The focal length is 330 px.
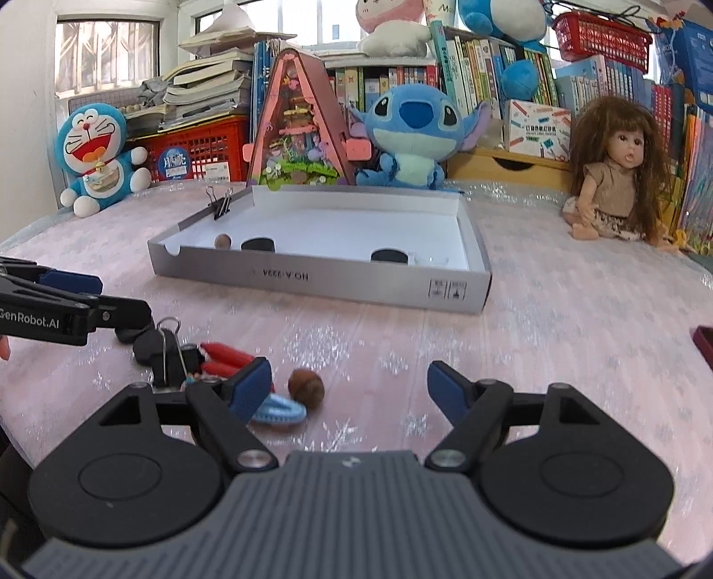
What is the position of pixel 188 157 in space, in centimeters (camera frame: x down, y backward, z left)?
(-27.3, -62.4, 35.5)

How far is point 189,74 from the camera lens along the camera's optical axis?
51.8 centimetres

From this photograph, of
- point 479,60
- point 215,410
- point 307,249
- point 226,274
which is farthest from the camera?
point 479,60

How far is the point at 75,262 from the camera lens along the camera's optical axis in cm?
32.6

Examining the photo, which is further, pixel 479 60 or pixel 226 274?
pixel 479 60

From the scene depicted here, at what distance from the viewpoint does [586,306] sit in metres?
0.242

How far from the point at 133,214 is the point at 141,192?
15.8cm

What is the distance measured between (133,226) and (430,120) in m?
0.468

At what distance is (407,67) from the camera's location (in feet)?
1.658

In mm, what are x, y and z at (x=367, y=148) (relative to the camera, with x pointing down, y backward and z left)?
(-212, -491, -25)

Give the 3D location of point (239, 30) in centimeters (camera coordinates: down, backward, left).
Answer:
(-50.5, -49.4, 22.6)

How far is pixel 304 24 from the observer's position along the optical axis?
2.365 ft

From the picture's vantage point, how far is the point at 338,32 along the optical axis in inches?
28.17

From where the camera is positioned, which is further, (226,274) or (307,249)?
(307,249)

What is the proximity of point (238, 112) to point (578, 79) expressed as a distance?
64.0 centimetres

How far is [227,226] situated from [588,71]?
0.677m

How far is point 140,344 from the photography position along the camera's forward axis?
0.192 metres

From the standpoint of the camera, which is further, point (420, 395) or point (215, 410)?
point (420, 395)

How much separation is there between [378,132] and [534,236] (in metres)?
0.264

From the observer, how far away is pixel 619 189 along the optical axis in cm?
37.4

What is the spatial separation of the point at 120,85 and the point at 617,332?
6.759 feet

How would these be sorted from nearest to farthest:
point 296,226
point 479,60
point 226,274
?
point 226,274 → point 296,226 → point 479,60

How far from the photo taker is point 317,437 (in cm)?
15.0
